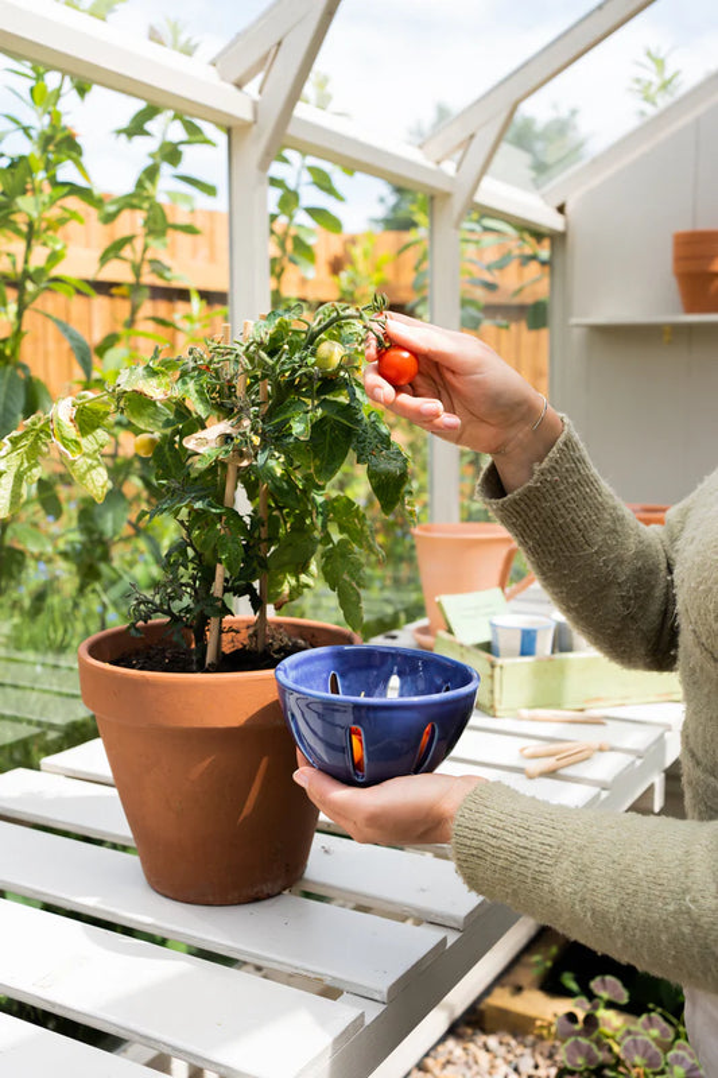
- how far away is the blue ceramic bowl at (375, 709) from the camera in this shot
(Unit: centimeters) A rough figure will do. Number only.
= 103
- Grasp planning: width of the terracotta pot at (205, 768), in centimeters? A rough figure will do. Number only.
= 22
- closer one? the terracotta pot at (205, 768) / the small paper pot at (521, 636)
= terracotta pot
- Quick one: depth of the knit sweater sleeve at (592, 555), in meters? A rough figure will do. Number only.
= 1.25
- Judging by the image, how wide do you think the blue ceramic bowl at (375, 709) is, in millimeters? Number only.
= 131
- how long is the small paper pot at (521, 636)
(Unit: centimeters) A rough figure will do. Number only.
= 7
